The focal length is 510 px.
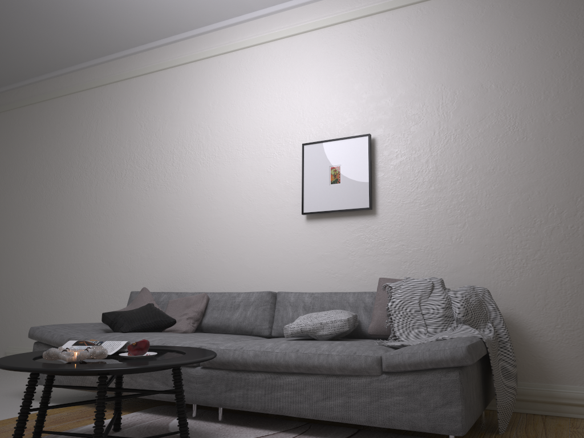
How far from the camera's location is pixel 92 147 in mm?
5280

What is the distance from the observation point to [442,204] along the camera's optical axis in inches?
139

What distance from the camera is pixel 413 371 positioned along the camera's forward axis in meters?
2.35

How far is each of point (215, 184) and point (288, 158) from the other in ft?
2.47

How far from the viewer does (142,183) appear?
4880 mm

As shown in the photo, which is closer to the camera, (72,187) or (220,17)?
(220,17)

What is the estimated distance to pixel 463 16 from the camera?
3653 millimetres

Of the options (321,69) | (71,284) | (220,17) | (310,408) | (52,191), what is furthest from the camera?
(52,191)

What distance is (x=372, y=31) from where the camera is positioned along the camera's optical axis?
3973mm

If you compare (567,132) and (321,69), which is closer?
(567,132)

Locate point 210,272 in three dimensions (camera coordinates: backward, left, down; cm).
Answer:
(-436, 88, 46)

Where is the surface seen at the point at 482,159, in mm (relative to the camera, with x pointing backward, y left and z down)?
(-3453, -1162, -407)

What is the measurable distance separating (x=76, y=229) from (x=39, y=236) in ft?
1.91

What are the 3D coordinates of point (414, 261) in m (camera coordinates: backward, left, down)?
(-3.57, -0.73, 0.30)

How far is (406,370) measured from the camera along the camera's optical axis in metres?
2.36

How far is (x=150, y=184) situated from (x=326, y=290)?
2.11 m

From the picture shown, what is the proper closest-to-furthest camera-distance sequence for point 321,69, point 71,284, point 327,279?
point 327,279
point 321,69
point 71,284

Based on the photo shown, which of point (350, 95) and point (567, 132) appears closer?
point (567, 132)

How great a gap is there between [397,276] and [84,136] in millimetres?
3725

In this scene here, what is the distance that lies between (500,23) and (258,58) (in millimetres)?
2008

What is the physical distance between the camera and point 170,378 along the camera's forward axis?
296 cm

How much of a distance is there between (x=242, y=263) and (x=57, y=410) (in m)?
1.68

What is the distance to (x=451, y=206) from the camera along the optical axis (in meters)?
3.50
